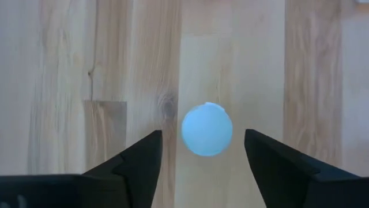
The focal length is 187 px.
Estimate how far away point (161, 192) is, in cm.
15.5
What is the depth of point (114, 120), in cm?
16.1
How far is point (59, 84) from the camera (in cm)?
16.5
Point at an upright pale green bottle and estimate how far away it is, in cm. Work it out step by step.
Position in the image: (207, 129)
Opposite edges: (197, 106), (216, 154)
Size in the image = √((216 − 197)² + (154 − 106)²) = 52 px
True size ≈ 2.6 cm
Depth = focal length × true size / size in the image = 187 × 2.6 / 52 = 9.3 cm
